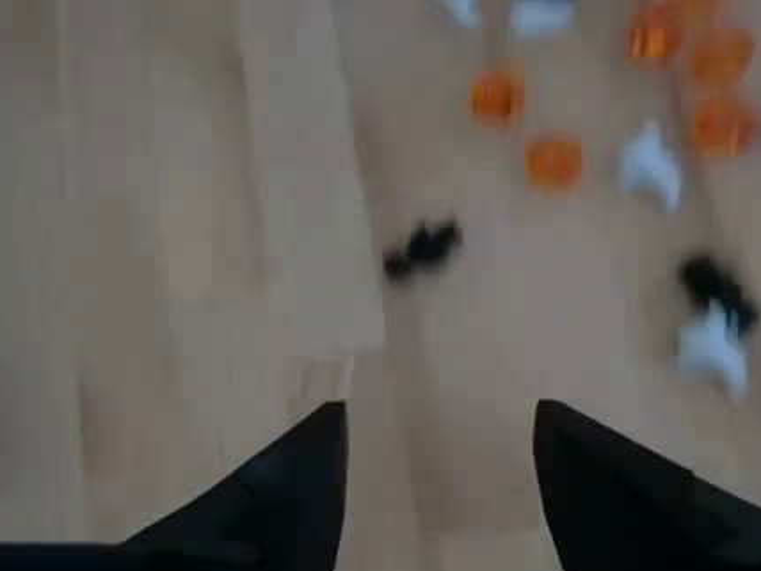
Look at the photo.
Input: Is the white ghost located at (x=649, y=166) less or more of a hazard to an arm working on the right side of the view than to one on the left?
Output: more
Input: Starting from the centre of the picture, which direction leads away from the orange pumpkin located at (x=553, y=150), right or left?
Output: left
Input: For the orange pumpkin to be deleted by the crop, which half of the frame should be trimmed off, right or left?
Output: right
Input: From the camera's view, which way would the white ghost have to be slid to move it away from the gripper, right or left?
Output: right
